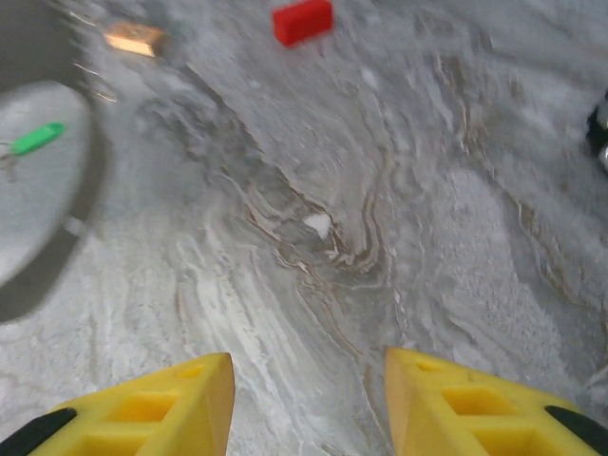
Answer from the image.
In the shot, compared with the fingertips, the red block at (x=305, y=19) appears higher.
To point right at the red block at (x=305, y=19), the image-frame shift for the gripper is up.
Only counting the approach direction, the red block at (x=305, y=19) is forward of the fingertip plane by 37.4 cm.
